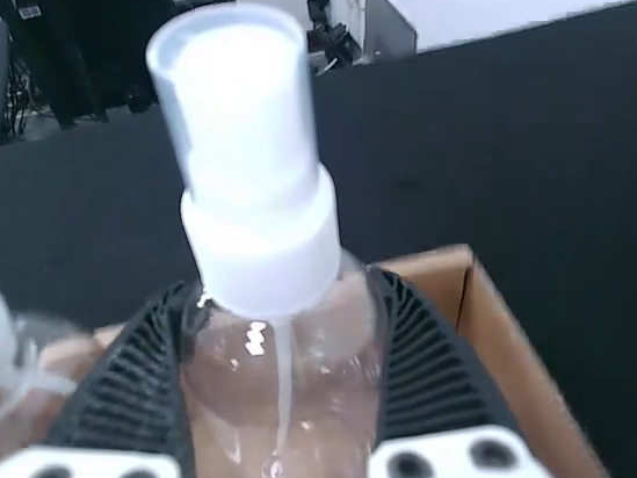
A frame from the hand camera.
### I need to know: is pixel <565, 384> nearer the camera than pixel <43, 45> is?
Yes

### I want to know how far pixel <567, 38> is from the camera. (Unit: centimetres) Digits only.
32

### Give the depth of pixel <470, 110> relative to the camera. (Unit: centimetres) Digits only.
28

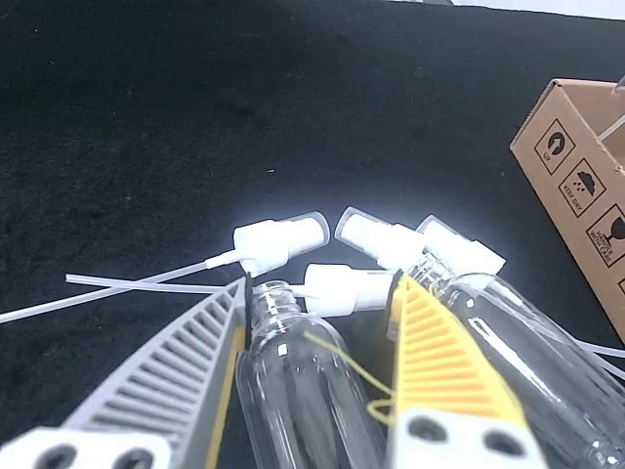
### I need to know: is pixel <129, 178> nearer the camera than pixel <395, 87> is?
Yes

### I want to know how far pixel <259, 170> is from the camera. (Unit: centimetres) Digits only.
26

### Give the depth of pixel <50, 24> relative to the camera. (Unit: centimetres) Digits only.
32

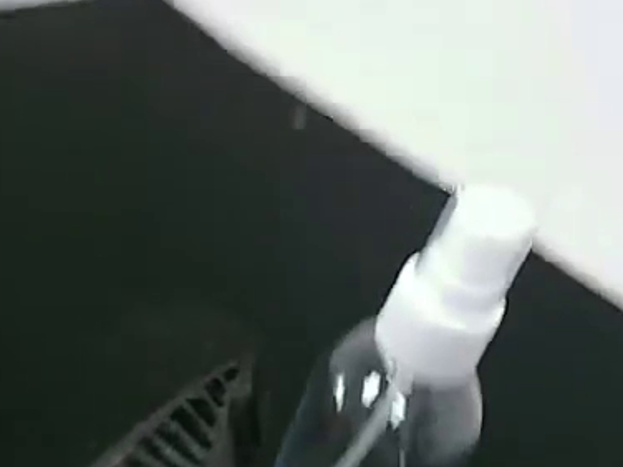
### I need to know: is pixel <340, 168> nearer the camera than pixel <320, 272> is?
No

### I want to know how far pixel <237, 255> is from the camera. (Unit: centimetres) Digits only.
34

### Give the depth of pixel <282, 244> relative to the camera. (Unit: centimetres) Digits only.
36

